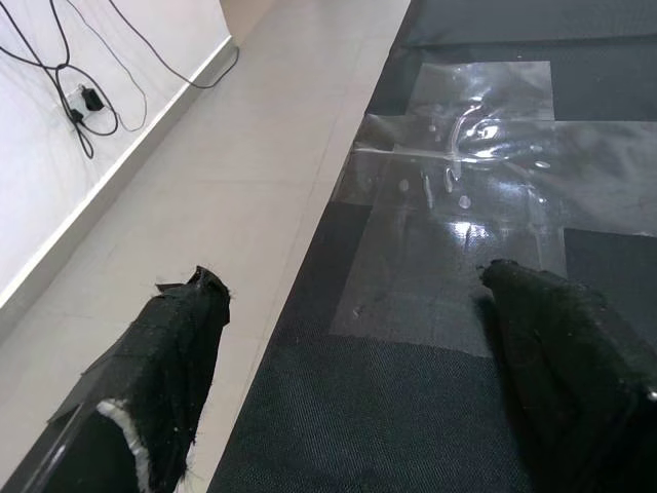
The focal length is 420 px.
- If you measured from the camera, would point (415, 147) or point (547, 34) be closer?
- point (415, 147)
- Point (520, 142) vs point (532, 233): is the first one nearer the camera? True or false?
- false
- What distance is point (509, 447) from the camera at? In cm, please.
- around 9.4 centimetres
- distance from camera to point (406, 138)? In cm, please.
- around 19.6 centimetres
